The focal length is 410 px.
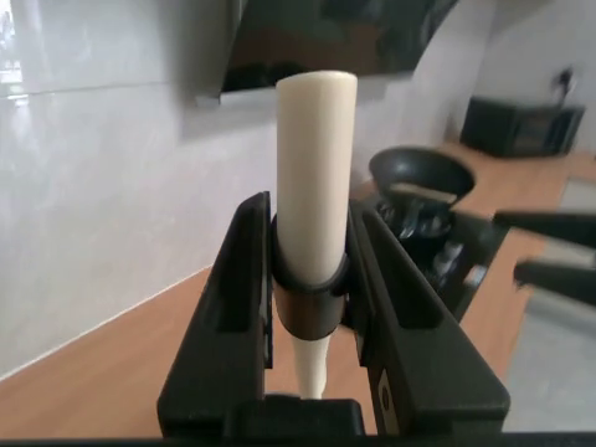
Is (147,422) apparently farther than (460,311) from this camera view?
No

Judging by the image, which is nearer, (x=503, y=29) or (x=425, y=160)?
(x=425, y=160)

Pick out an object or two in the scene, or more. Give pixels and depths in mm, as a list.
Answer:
- dark pan [420, 174]: 1219 mm

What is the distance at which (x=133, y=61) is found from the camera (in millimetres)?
628

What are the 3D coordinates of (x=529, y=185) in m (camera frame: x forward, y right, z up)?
(1.446, 0.807, 0.133)

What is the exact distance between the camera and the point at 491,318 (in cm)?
78.2

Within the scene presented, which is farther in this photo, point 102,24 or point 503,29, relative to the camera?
point 503,29

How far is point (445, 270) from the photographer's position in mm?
906

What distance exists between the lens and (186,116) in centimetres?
75.4

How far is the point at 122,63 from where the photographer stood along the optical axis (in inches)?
24.11

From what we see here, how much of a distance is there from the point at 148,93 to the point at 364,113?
69.8 centimetres

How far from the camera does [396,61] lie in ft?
3.447

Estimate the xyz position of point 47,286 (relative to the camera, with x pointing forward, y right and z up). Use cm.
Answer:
(62.2, -40.0, -10.0)

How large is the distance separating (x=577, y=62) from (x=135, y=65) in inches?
72.96

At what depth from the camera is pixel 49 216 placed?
1.932ft

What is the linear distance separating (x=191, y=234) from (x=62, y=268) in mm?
290

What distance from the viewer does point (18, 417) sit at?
522 mm

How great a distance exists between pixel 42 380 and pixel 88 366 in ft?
0.211
